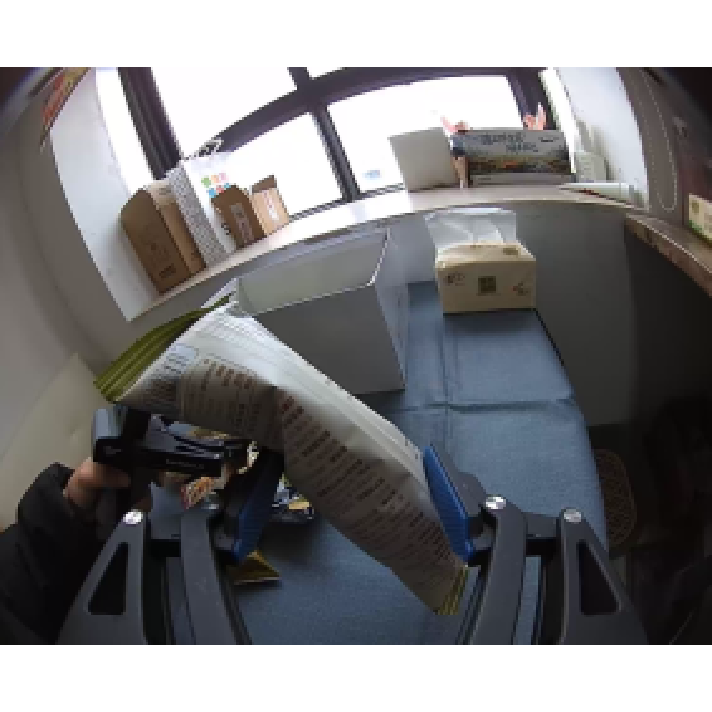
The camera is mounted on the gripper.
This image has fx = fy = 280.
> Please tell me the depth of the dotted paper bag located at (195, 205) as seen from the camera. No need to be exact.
Around 715 millimetres
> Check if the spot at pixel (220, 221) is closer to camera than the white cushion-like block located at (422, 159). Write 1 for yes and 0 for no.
0
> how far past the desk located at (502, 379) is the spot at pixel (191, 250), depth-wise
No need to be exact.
Around 541 millimetres
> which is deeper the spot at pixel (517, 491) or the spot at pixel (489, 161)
The spot at pixel (489, 161)
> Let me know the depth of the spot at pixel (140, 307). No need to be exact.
Around 811 millimetres
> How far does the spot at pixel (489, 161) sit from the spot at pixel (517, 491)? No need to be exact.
Around 730 millimetres
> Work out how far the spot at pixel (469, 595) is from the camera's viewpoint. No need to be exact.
Around 117 millimetres
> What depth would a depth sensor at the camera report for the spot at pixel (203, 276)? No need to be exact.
Around 657 millimetres
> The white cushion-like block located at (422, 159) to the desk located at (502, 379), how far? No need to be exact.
Around 679 millimetres
